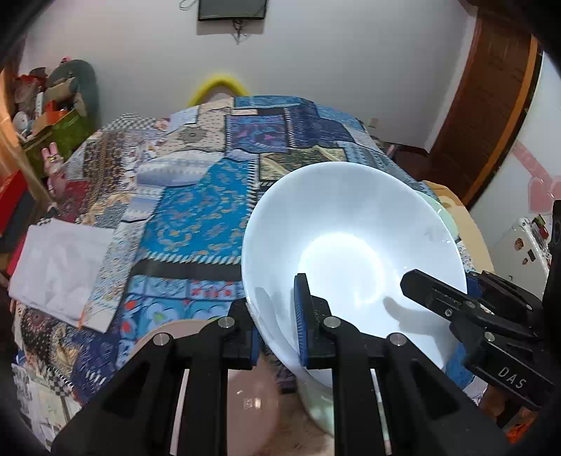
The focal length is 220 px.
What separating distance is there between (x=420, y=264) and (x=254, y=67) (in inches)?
57.08

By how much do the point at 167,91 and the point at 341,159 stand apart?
4.141ft

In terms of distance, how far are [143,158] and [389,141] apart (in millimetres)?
2010

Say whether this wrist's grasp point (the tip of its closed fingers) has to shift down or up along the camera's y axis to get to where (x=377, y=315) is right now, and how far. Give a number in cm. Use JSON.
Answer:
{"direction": "down", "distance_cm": 2.3}

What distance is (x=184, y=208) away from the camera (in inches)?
13.24

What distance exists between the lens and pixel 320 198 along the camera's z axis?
12.9 centimetres

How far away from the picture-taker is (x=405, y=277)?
11.8 centimetres

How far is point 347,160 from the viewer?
52.9 cm

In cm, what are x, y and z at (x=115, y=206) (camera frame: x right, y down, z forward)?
(-48.0, -5.8, 48.9)

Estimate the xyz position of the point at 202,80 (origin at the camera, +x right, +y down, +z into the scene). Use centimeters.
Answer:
(-50.1, -93.5, 107.7)

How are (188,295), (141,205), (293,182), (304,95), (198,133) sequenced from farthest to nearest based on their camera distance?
(304,95) → (198,133) → (141,205) → (188,295) → (293,182)

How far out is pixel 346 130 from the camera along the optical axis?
2.031 feet

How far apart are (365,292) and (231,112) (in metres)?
0.71

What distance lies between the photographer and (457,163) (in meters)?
1.47

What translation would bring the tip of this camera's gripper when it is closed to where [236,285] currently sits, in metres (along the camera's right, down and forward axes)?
(-0.058, 0.042, 0.140)

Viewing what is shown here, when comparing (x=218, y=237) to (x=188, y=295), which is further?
(x=218, y=237)

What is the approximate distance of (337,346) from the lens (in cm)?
6.3

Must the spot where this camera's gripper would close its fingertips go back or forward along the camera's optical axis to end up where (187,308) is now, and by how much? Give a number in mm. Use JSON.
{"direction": "forward", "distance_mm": 107}

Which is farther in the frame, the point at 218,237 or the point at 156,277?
the point at 218,237

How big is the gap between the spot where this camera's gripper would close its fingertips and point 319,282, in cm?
2.4

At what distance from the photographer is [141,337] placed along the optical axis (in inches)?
7.65

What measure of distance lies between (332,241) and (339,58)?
5.142 ft

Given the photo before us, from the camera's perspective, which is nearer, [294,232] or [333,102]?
[294,232]

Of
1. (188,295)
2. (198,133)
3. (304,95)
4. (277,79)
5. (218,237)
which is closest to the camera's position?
(188,295)

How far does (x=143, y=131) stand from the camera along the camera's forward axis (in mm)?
631

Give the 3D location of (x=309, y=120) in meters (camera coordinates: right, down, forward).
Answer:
(0.091, -0.338, 0.622)

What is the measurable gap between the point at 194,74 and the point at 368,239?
4.757ft
